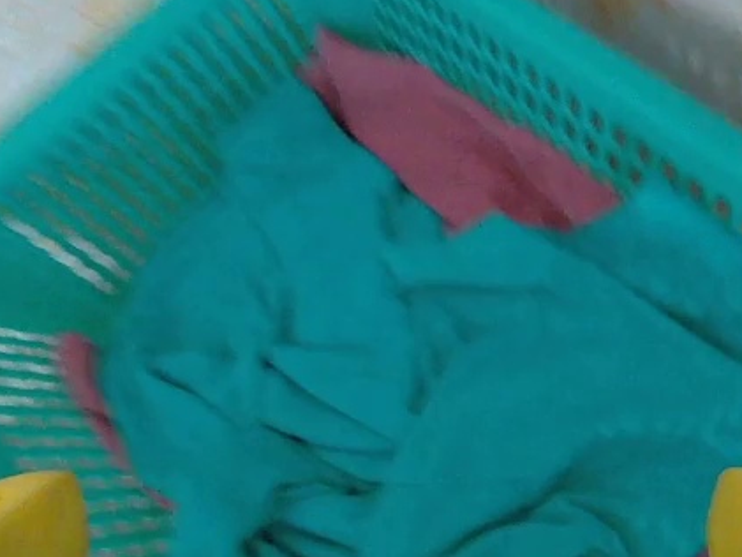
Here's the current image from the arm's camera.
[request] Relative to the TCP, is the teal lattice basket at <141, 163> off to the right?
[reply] no
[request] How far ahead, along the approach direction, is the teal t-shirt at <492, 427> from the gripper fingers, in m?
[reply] 0.114m
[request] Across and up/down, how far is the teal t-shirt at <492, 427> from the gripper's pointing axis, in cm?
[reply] 3.3cm to the right, 8.6cm down
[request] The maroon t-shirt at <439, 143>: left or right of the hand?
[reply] right
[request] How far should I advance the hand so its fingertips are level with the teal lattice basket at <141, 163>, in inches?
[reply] 9.5in
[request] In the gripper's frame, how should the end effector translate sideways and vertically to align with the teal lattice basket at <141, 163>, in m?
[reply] 0.120m to the left, 0.036m down
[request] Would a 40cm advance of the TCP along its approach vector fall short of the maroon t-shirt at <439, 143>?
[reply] no
